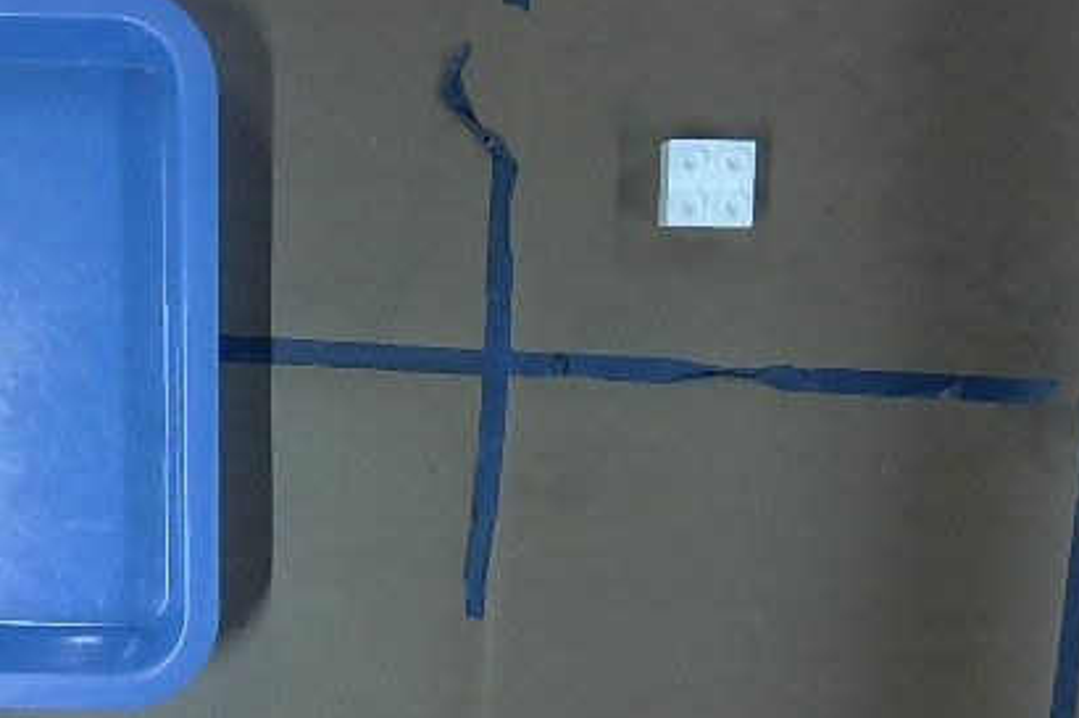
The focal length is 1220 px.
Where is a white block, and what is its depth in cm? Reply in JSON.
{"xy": [703, 177], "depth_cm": 44.8}
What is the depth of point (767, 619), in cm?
48.6
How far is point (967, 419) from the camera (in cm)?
48.0
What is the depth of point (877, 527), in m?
0.483
